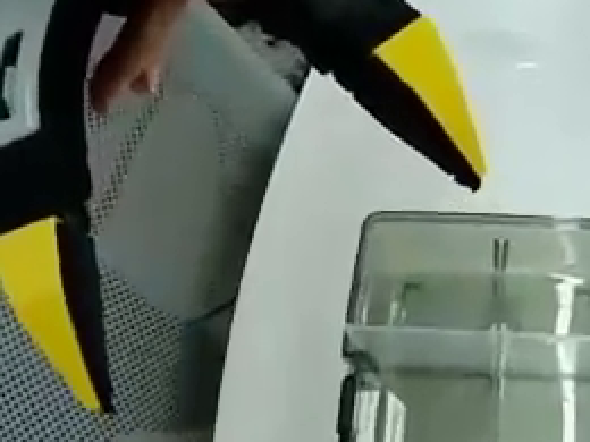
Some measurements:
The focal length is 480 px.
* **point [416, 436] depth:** 7 in
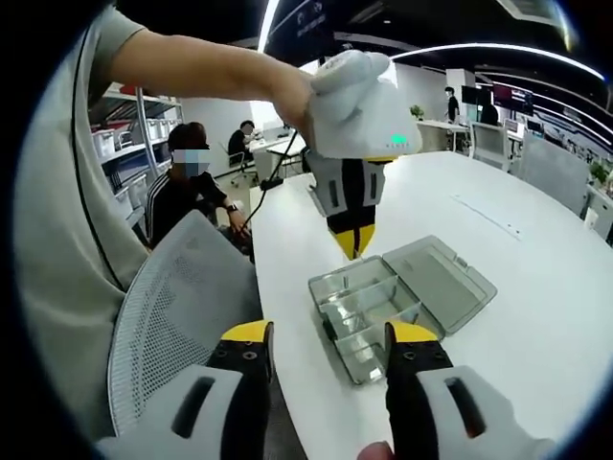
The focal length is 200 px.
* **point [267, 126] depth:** 97 in
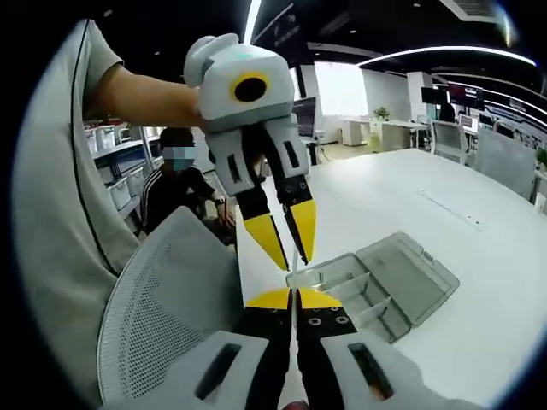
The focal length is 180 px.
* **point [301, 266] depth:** 13 in
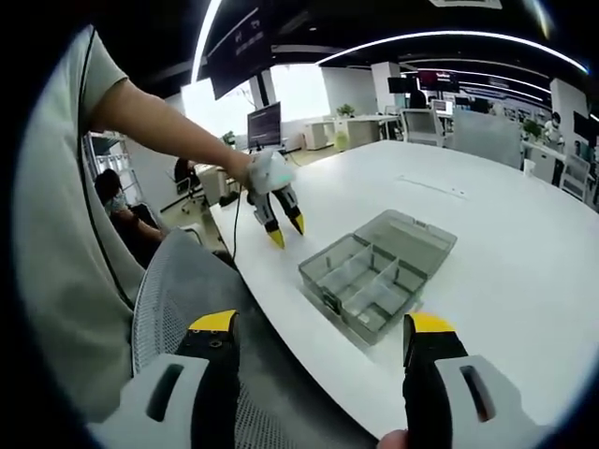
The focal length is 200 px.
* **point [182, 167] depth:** 111 in
